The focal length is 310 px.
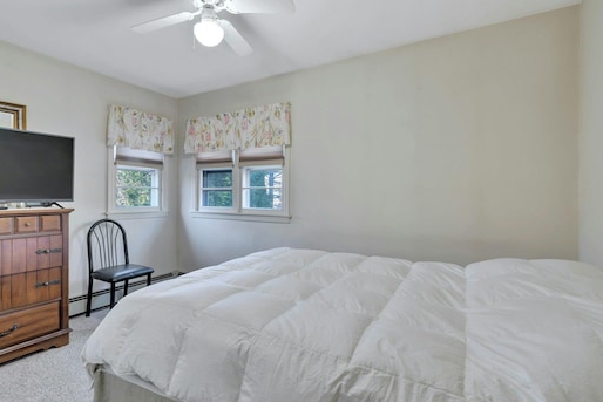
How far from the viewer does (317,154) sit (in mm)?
3211

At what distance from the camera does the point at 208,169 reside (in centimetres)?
395

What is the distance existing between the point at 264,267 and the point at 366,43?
2121 mm

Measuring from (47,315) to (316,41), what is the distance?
10.3ft

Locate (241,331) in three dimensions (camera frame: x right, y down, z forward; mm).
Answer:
(-224, 474, 1139)

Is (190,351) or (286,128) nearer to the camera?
(190,351)

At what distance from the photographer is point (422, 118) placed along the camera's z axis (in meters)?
2.72

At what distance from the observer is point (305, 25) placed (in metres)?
2.40

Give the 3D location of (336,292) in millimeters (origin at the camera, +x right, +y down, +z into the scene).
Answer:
(158, 431, 1500)

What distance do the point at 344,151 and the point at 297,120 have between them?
0.64 metres

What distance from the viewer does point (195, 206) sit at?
4.01 m

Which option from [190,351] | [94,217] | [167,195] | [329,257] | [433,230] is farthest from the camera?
[167,195]

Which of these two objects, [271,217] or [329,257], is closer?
[329,257]

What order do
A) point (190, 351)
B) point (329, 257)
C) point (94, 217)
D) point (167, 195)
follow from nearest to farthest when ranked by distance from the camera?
point (190, 351) < point (329, 257) < point (94, 217) < point (167, 195)

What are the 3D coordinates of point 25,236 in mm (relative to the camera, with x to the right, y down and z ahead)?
(-2097, 265, 2242)

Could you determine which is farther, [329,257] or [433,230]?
[433,230]

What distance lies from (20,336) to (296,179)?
262 centimetres

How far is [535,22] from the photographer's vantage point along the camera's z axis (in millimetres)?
2368

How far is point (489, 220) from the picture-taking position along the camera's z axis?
2.53 metres

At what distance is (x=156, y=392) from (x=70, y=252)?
246 cm

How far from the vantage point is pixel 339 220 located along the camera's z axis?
310cm

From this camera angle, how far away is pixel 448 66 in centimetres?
262

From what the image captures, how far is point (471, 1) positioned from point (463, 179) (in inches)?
50.2
